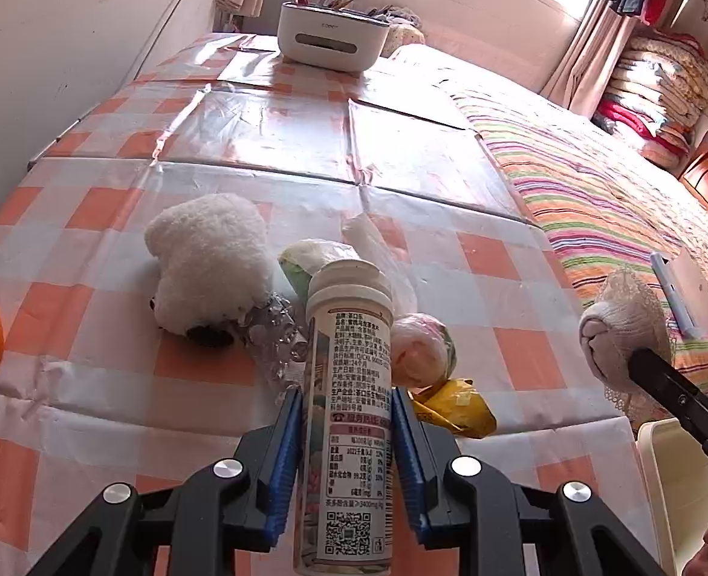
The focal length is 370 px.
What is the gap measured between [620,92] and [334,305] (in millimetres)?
2977

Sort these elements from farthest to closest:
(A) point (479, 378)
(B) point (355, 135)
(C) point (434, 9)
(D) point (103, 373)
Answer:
1. (C) point (434, 9)
2. (B) point (355, 135)
3. (A) point (479, 378)
4. (D) point (103, 373)

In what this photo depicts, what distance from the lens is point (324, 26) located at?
0.54 meters

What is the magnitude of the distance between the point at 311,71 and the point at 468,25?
7.219ft

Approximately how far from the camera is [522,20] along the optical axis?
1937 mm

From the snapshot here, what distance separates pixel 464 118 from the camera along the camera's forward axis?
1.997 ft

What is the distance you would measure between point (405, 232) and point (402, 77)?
22.30 inches

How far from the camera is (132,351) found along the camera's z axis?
0.593ft

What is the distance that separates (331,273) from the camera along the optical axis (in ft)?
0.43

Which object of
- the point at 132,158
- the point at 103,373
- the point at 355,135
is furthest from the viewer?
the point at 355,135

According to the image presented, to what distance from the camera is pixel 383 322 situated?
125 mm

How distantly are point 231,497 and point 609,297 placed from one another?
0.19m

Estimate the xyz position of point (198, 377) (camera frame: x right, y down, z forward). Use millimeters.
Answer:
(-84, 48, 184)

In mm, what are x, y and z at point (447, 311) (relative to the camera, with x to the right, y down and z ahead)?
(68, 17, 267)

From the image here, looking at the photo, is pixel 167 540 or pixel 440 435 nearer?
pixel 167 540

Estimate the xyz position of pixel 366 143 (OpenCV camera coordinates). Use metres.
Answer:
(0.015, -0.173, 0.422)

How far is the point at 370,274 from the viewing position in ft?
0.42

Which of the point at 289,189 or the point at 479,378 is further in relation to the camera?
the point at 289,189

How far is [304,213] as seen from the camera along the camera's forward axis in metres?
0.30

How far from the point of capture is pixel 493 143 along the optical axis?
2.033 feet

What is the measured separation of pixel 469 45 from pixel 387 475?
2805mm

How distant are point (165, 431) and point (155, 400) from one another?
19 millimetres

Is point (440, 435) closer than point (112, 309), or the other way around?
point (440, 435)
